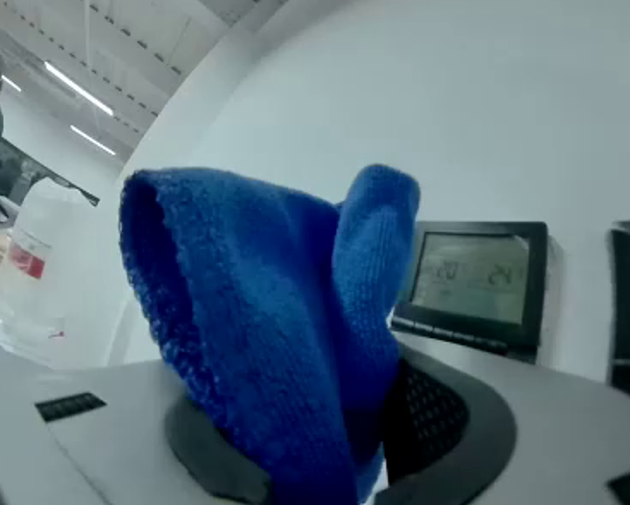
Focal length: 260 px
- How far do you reckon point (x=502, y=148) is from the control panel located at (x=474, y=280), in cm?
- Close to 11.1 centimetres.
- In three-dimensional space, how far apart are point (x=586, y=138) and point (x=433, y=231), in cm?
- I get 12.9 centimetres.
- nearer the camera? point (x=502, y=148) or point (x=364, y=370)
- That's point (x=364, y=370).
- Which is more close to camera, the control panel located at (x=474, y=280) or point (x=433, y=231)?
- The control panel located at (x=474, y=280) is closer.
- In this image, is point (x=586, y=138) over 4 centimetres away from the camera? Yes or no?
- Yes.
